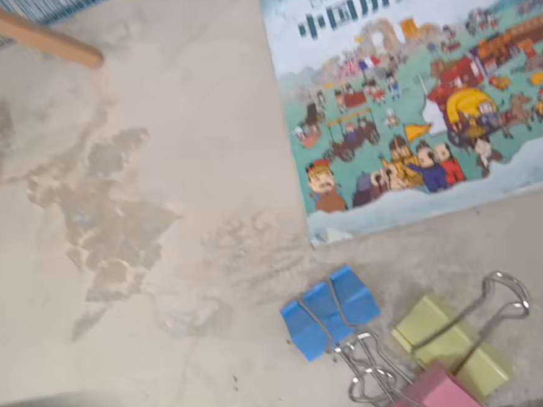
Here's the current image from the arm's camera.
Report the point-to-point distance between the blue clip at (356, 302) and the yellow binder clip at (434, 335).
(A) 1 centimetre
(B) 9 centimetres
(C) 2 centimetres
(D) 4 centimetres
D
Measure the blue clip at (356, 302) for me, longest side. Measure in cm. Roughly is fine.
5 centimetres.
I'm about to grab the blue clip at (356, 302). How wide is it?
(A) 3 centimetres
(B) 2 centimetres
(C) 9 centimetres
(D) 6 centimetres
A
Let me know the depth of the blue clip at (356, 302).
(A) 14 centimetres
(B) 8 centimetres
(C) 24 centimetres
C
